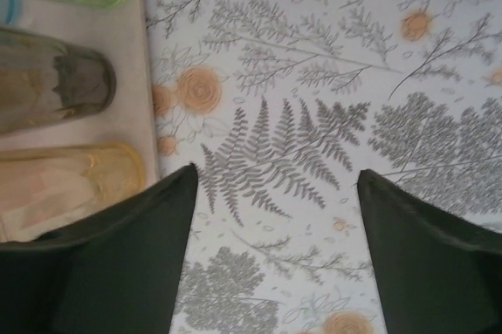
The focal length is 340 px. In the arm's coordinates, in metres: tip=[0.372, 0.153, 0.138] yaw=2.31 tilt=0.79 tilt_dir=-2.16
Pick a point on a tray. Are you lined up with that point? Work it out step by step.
Tray: pixel (113, 32)
Going straight down, the gripper lands at: (317, 140)
Gap right in the picture ≈ -0.174 m
Gap up in the picture ≈ 0.088 m
Picture right, in the arm's axes = (cos(yaw), sin(yaw)) = (cos(2.31), sin(2.31)) = (-0.674, 0.739)
Picture up, in the arm's axes = (-sin(yaw), cos(yaw)) = (-0.739, -0.674)
Move = gap right × picture right + gap up × picture up = -0.174 × (-0.674, 0.739) + 0.088 × (-0.739, -0.674) = (0.052, -0.188) m
Goal = tip + move = (0.372, 0.153) + (0.052, -0.188) = (0.424, -0.035) m
Distance to move = √(0.052² + (-0.188)²) = 0.195 m
Lined up (within 0.02 m)? 0.195 ≥ 0.02, so no
